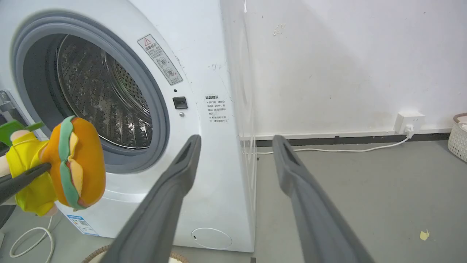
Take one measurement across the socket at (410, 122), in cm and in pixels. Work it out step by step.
Physical size: about 11.5 cm
Edges: (395, 123), (423, 122)
Apparent size = sqrt((423 - 395)^2 + (123 - 122)^2) = 28 px
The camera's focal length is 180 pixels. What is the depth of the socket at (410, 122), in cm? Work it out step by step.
Distance from the camera = focal length * physical size / apparent size = 180 * 11.5 / 28 = 73.9 cm
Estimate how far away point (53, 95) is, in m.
0.42
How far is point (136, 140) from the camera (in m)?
0.53
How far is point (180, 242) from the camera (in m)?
0.53
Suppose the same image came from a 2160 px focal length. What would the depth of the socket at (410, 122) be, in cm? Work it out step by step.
Distance from the camera = focal length * physical size / apparent size = 2160 * 11.5 / 28 = 887.1 cm
